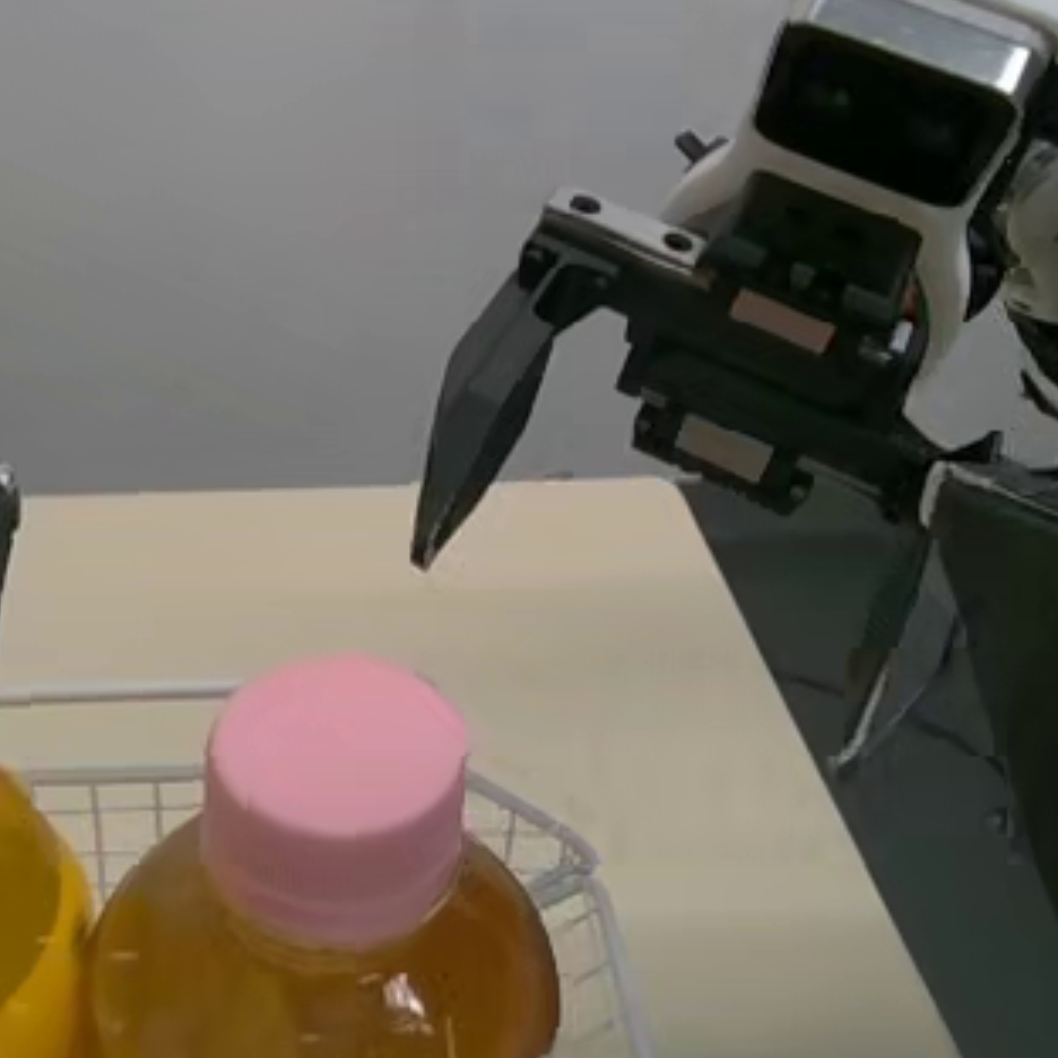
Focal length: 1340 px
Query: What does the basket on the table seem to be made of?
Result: White wire, likely coated metal
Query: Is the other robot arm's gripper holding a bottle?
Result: No, that gripper is empty.
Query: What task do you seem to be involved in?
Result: Handling bottled drinks in a basket
Query: Checking: how far is the pink cap near (330, 761) from my camera right now (centimetres)? Tell me briefly.
Result: I'd estimate 15.7 centimeters.
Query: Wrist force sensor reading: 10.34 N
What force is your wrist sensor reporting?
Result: 10.34 N
